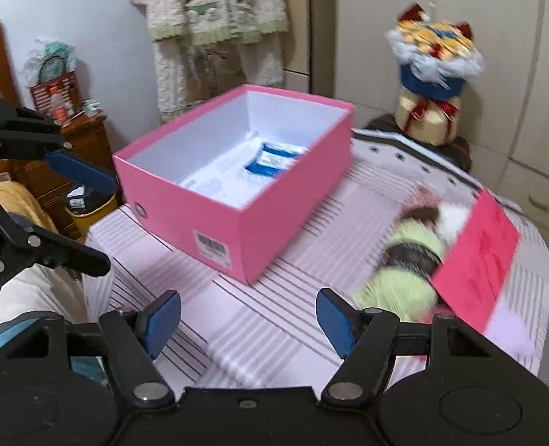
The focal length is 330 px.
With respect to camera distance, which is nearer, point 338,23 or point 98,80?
point 338,23

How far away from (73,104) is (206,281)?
122.6cm

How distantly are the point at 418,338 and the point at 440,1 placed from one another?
1096 millimetres

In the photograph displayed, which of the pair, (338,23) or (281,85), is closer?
(338,23)

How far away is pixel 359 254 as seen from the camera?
0.40 m

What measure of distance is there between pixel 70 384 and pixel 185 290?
315 mm

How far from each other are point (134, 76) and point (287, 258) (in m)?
1.57

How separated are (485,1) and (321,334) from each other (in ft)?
3.39

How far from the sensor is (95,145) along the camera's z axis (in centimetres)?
118.4

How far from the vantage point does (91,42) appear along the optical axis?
4.040ft

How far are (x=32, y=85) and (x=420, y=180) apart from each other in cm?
150.6

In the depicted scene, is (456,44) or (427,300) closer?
(427,300)

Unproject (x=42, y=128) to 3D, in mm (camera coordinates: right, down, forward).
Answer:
(-167, -70, 189)

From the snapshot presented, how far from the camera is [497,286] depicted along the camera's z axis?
30.2cm

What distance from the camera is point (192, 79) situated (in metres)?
1.57

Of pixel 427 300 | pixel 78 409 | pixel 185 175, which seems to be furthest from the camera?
pixel 185 175

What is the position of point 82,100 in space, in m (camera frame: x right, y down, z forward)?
(-0.866, -0.565, 1.250)

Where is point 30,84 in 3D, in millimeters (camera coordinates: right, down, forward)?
(-1058, -619, 1063)

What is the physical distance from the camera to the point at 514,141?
859 millimetres

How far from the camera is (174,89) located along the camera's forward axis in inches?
44.36

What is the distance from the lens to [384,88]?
1.06 m

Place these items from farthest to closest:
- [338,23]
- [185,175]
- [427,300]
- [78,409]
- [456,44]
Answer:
[338,23], [456,44], [185,175], [427,300], [78,409]

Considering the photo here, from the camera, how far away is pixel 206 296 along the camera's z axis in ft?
1.15
